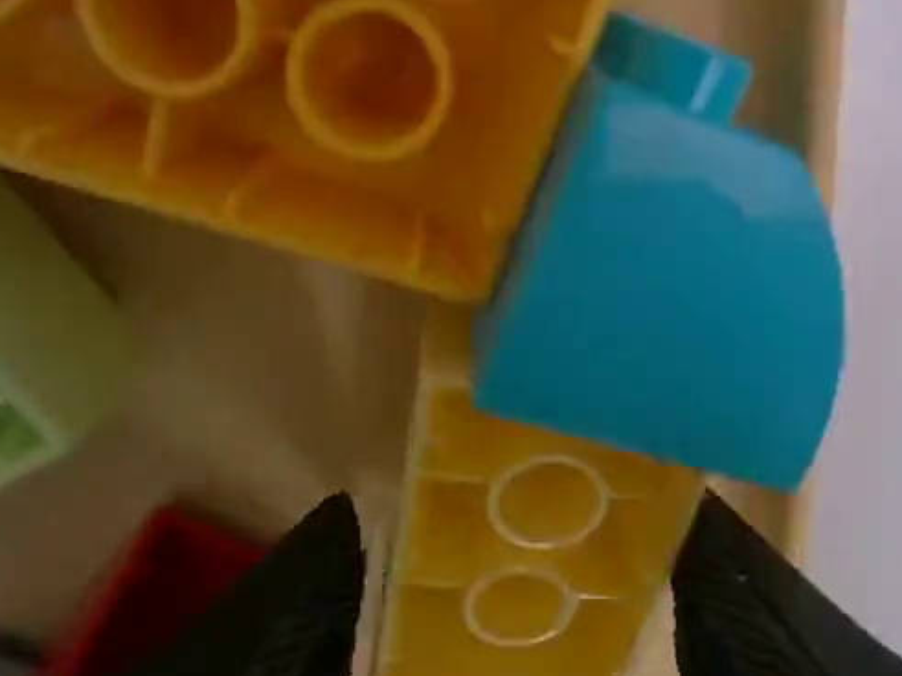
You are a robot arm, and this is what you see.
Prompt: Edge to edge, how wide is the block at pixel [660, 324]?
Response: Around 2.7 centimeters across.

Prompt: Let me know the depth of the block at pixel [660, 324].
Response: Roughly 5.9 centimeters from the viewpoint.

